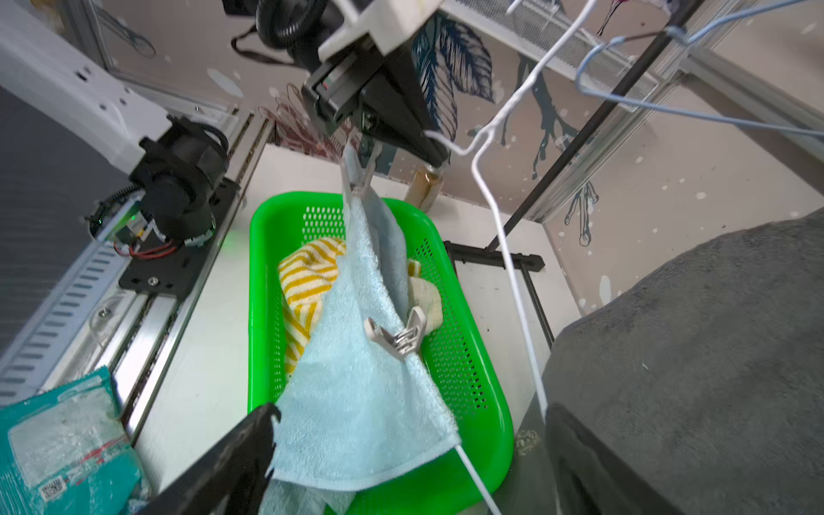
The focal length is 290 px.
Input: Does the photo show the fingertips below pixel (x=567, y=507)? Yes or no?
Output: No
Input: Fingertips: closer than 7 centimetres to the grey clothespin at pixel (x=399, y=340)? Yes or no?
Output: No
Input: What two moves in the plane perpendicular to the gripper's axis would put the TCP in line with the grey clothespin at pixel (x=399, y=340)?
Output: Left by 0.8 centimetres, down by 5.0 centimetres
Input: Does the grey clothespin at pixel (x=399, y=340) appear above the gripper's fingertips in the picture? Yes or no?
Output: Yes
